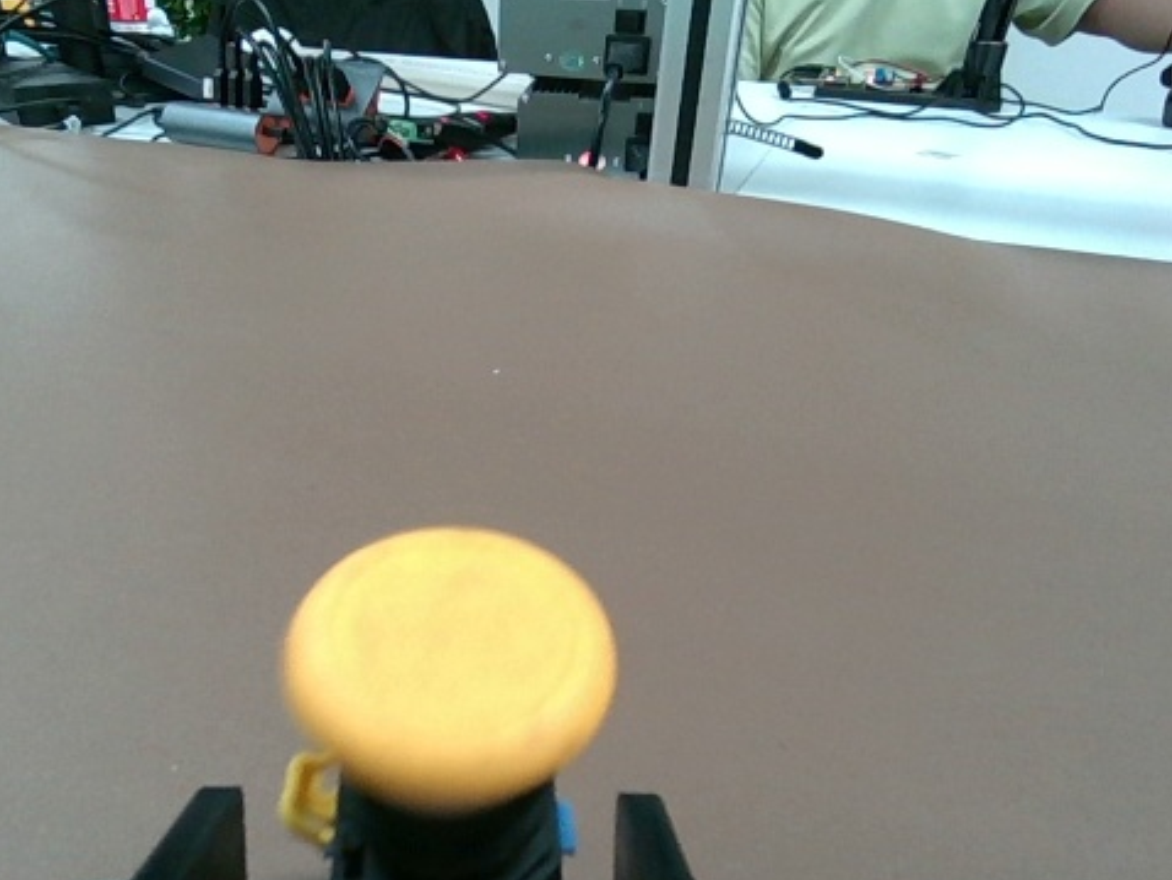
To fit around the orange-capped push-button at (449, 653), the fingers should spread 4cm.
The depth of the orange-capped push-button at (449, 653) is 11cm.
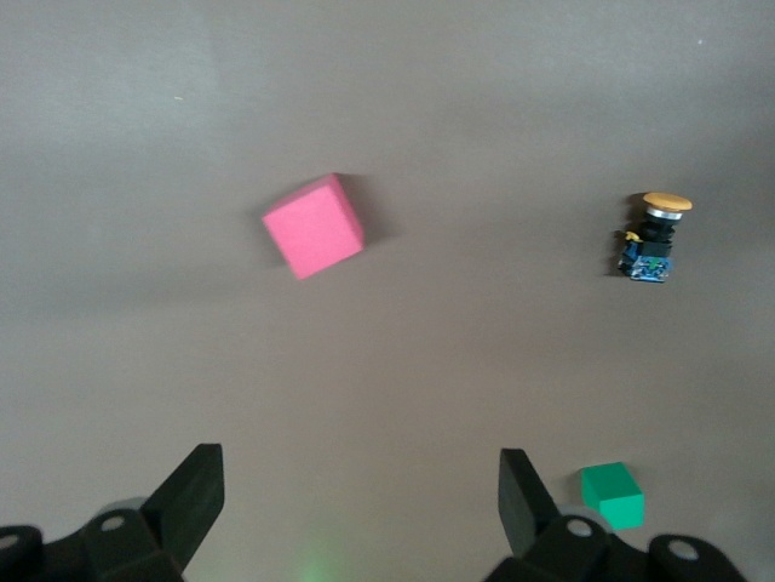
To fit around the green cube at (612, 491), the fingers should spread 7cm.
The depth of the green cube at (612, 491) is 52cm.
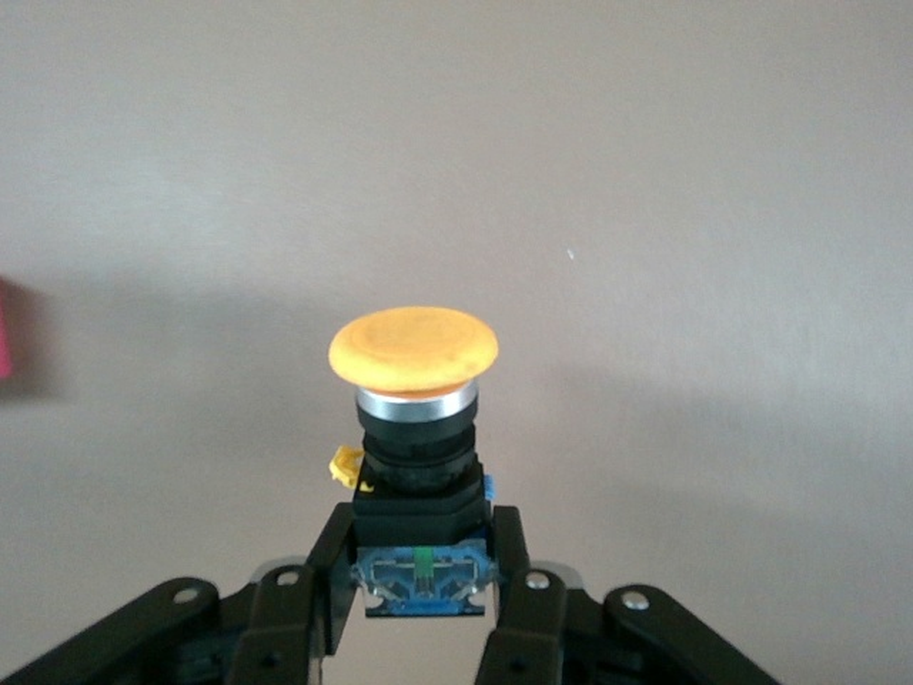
The depth of the orange-capped push-button at (410, 353) is 12cm.
